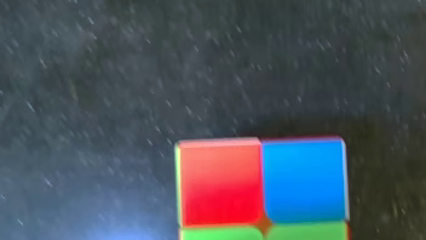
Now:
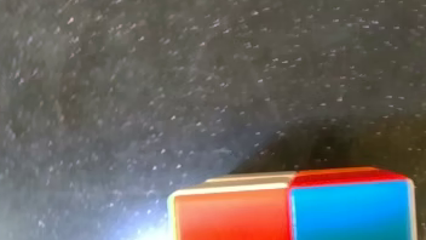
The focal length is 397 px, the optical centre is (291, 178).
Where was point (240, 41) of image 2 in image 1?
[225, 50]
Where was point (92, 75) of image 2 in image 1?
[104, 66]
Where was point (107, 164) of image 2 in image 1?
[110, 137]
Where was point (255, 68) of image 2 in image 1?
[236, 71]
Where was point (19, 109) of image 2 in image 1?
[40, 88]
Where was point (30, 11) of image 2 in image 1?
[58, 11]
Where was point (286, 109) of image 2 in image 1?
[257, 104]
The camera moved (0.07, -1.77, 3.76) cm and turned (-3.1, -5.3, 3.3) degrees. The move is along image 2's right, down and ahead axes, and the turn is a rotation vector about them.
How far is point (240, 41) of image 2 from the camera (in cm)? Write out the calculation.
Match in image 1: (225, 50)
Lens distortion: small
Without the rotation = (225, 50) rotated by (3.1, 5.3, -3.3) degrees = (253, 31)
Shift in x = 253 − 240 = 13 px
Pixels from centre = 253 − 291 = -38 px
Depth = (focal length × move right − pixels from centre × move ahead) ÷ shift = (397 × 0.07 − (-38) × 3.76) ÷ 13 = (27.79 − (-142.88)) ÷ 13 = 170.67 ÷ 13 = 13.1 cm
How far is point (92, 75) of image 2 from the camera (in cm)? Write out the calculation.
Match in image 1: (104, 66)
Lens distortion: small
Without the rotation = (104, 66) rotated by (3.1, 5.3, -3.3) degrees = (138, 57)
Shift in x = 138 − 92 = 46 px
Pixels from centre = 138 − 291 = -153 px
Depth = (focal length × move right − pixels from centre × move ahead) ÷ shift = (397 × 0.07 − (-153) × 3.76) ÷ 46 = (27.79 − (-575.28)) ÷ 46 = 603.07 ÷ 46 = 13.1 cm
